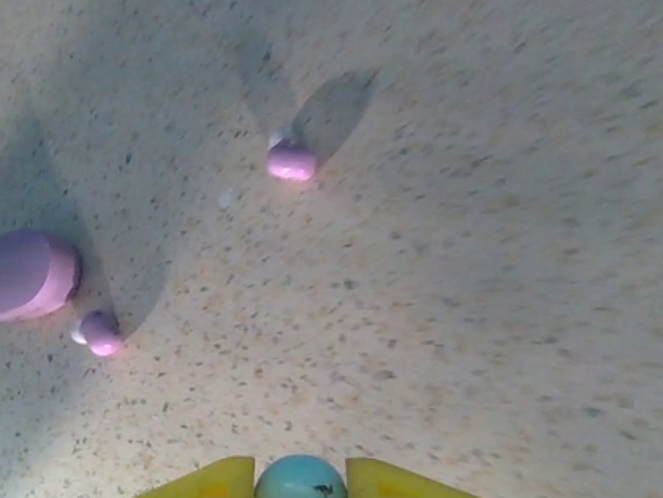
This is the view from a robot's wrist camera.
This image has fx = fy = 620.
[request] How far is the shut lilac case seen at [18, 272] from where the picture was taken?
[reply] About 279 mm.
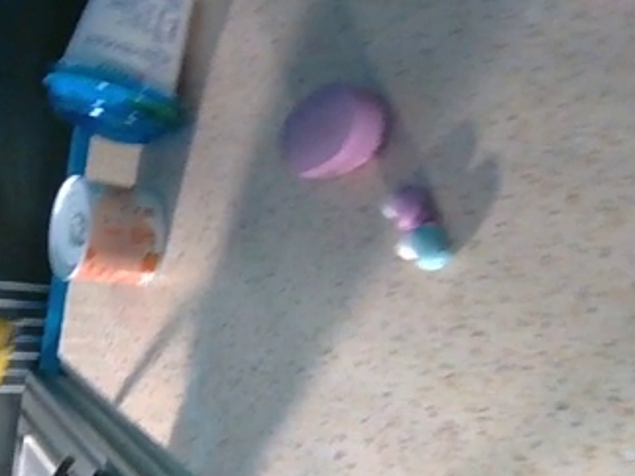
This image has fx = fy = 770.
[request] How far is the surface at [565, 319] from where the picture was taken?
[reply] About 302 mm.
